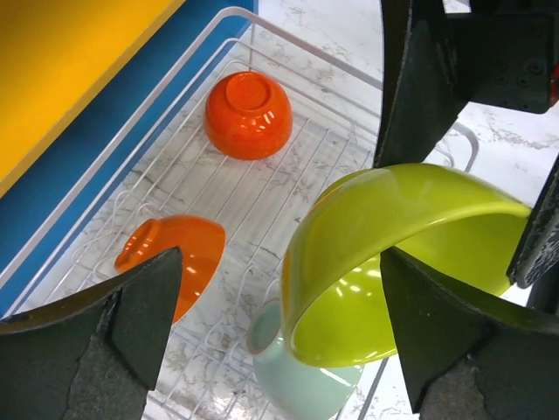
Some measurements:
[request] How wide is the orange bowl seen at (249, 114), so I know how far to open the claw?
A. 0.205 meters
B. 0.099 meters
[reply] B. 0.099 meters
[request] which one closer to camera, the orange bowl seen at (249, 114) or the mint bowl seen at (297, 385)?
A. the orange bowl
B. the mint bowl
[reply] B. the mint bowl
